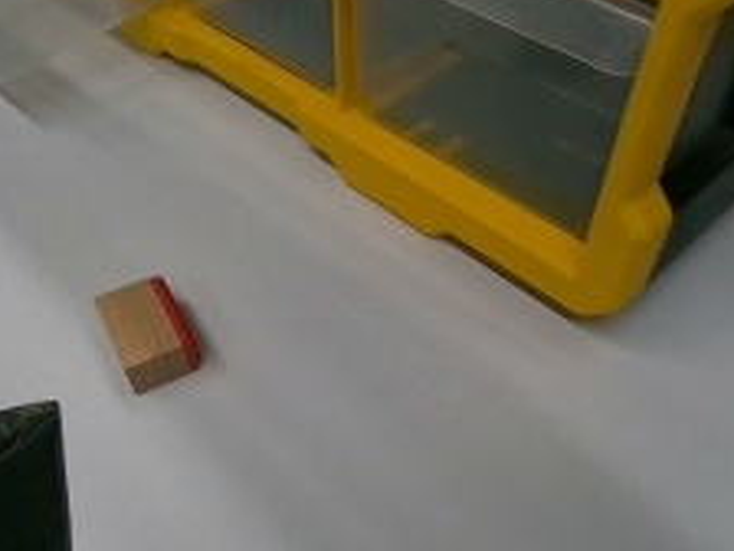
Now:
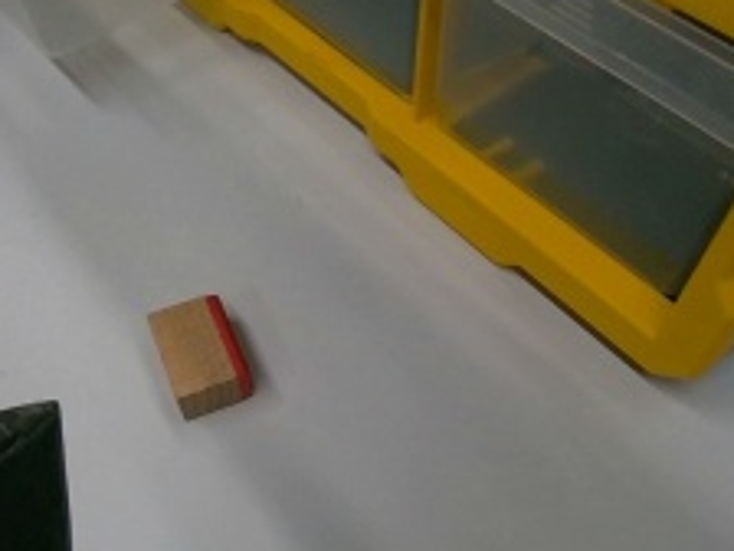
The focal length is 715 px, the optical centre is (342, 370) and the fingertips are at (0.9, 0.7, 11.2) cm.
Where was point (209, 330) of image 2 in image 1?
[154, 307]
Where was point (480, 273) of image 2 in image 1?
[414, 246]
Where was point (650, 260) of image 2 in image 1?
[563, 209]
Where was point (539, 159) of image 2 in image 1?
[459, 135]
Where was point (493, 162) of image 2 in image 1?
[417, 141]
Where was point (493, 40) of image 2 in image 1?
[407, 39]
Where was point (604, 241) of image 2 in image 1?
[521, 198]
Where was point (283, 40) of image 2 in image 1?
[215, 55]
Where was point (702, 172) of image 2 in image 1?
[596, 118]
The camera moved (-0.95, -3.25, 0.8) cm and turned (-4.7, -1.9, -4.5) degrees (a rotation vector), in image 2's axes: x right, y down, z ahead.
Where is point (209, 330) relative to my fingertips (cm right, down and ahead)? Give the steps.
In image 1: (154, 307)
Lens distortion: small
Without the rotation = (154, 307) rotated by (4.7, 1.9, 4.5) degrees = (185, 234)
Parallax in y = 234 − 330 = -96 px
Pixels from centre = 234 − 370 = -136 px
Depth = (focal length × move down − pixels from centre × move ahead) / parallax = (715 × (-3.25) − (-136) × 0.8) / (-96) = (-2323.75 − (-108.8)) / (-96) = -2214.95 / (-96) = 23.1 cm
Right of the camera = (x − centre x) × depth / focal length = (209 − 342) × 23.1 / 715 = -4.3 cm
Down from the camera = (y − centre y) × depth / focal length = (330 − 370) × 23.1 / 715 = -1.3 cm
From the fingertips = (right, down, depth) − fingertips = (-4.3, -1.3, 23.1) − (0.9, 0.7, 11.2) = (-5.2, -2.0, 11.9) cm
Would closing now pinch that exact spot? no
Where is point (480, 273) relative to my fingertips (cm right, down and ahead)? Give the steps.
In image 1: (414, 246)
Lens distortion: small
Without the rotation = (414, 246) rotated by (4.7, 1.9, 4.5) degrees = (452, 191)
Parallax in y = 191 − 273 = -82 px
Pixels from centre = 191 − 370 = -179 px
Depth = (focal length × move down − pixels from centre × move ahead) / parallax = (715 × (-3.25) − (-179) × 0.8) / (-82) = (-2323.75 − (-143.2)) / (-82) = -2180.55 / (-82) = 26.6 cm
Right of the camera = (x − centre x) × depth / focal length = (480 − 342) × 26.6 / 715 = 5.1 cm
Down from the camera = (y − centre y) × depth / focal length = (273 − 370) × 26.6 / 715 = -3.6 cm
From the fingertips = (right, down, depth) − fingertips = (5.1, -3.6, 26.6) − (0.9, 0.7, 11.2) = (4.2, -4.3, 15.4) cm
Would closing now pinch that exact spot? no
